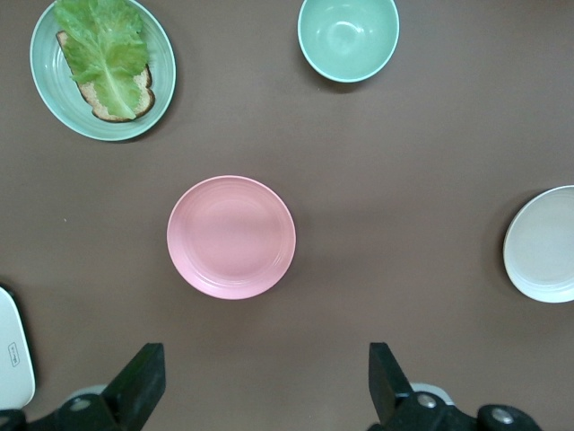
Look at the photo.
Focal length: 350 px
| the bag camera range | Not in frame |
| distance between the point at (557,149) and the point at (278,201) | 44.9 cm |
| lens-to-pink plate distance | 56.2 cm |
